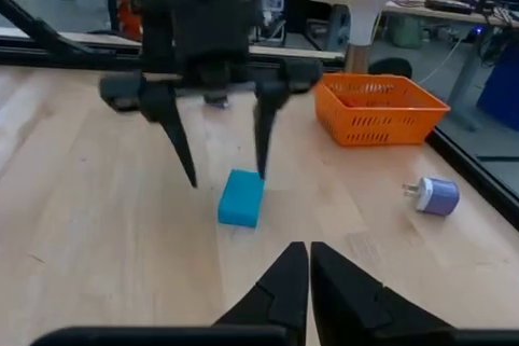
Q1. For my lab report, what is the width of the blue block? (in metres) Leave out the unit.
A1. 0.034

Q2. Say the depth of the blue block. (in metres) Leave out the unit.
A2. 0.311

